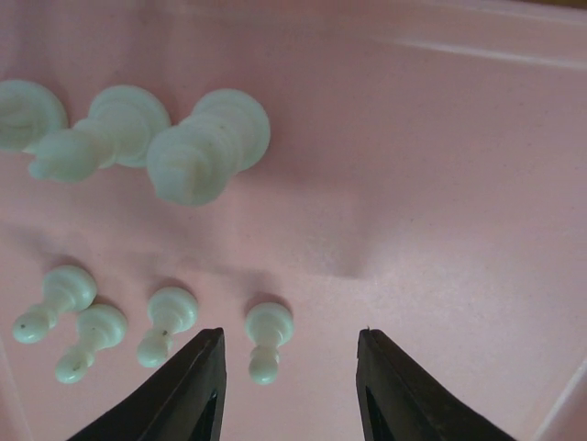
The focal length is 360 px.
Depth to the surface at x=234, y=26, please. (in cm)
8 centimeters
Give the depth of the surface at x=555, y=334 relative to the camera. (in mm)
116 millimeters
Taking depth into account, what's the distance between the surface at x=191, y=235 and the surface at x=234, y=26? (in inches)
2 inches
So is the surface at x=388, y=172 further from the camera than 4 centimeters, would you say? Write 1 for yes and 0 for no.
1
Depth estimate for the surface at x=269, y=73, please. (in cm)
9 centimeters
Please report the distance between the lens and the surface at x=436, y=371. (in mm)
125 millimeters
